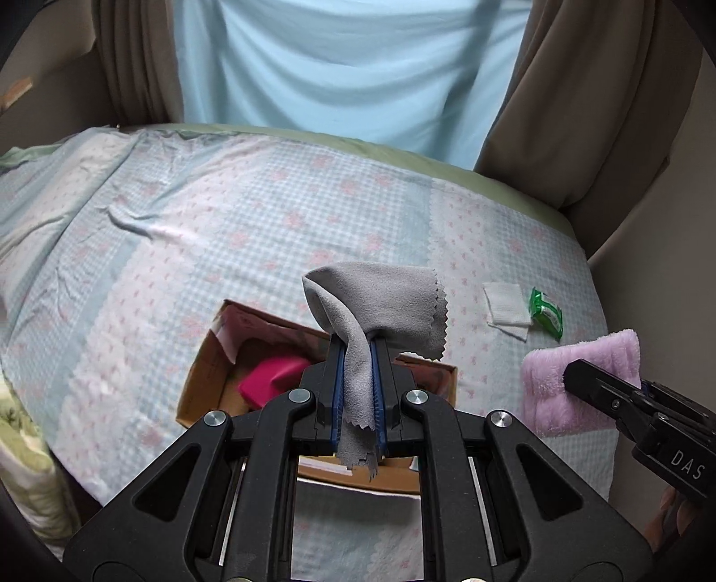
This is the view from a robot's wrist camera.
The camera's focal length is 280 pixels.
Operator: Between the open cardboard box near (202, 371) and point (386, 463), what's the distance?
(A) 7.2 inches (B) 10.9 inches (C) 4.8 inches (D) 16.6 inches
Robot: B
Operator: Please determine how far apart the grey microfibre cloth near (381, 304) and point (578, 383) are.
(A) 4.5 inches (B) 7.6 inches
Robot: A
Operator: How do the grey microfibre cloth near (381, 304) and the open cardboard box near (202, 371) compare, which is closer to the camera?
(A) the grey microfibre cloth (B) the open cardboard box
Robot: A
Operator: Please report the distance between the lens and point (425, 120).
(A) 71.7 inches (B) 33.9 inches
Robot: B
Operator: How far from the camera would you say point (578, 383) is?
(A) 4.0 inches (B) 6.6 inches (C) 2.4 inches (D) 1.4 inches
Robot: A
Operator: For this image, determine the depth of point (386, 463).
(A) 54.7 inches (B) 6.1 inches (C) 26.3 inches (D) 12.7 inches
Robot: D
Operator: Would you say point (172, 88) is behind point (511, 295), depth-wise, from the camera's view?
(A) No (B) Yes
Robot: B
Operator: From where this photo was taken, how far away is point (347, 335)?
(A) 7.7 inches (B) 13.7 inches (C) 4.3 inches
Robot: C
